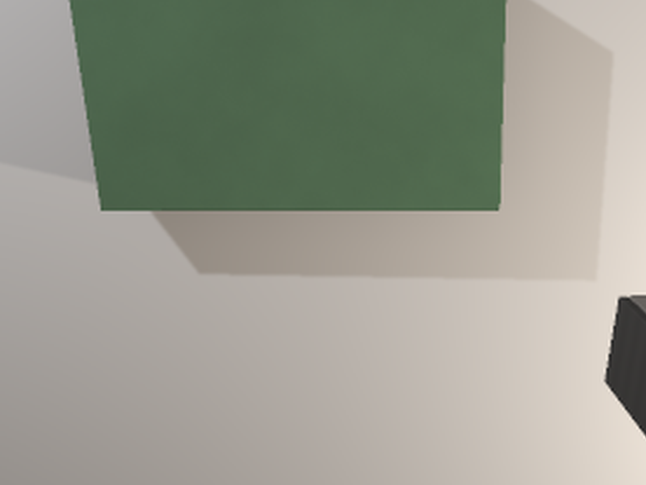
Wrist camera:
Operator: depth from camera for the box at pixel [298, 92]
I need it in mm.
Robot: Around 313 mm
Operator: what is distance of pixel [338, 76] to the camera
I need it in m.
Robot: Around 0.307 m
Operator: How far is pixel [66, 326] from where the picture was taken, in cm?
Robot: Around 45.2 cm
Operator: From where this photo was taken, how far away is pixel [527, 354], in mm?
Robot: Around 398 mm
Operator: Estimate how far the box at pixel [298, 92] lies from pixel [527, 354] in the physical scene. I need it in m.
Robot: Around 0.240 m
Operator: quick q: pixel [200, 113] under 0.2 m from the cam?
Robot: No
